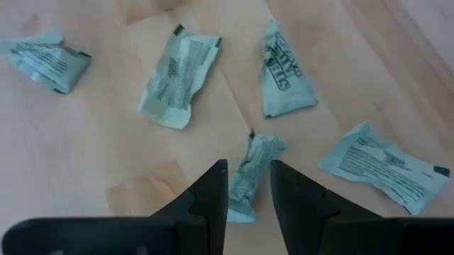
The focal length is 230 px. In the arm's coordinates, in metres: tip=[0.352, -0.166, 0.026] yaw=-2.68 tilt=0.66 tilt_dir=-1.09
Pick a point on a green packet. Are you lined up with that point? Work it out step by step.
Green packet: pixel (54, 64)
Going straight down, the gripper lands at: (249, 171)
Offset right in the image ≈ -0.111 m
Offset up in the image ≈ 0.061 m
Image right, in the arm's axes = (cos(yaw), sin(yaw)) = (cos(-2.68), sin(-2.68)) = (-0.895, -0.445)
Image up, in the arm's axes = (-sin(yaw), cos(yaw)) = (0.445, -0.895)
Move = offset right · image right + offset up · image up = -0.111 · (-0.895, -0.445) + 0.061 · (0.445, -0.895) = (0.126, -0.005) m
New position = tip + move = (0.352, -0.166) + (0.126, -0.005) = (0.478, -0.171) m
Distance to move = √(0.126² + (-0.005)²) = 0.126 m
Lined up (within 0.02 m)? 0.126 ≥ 0.02, so no
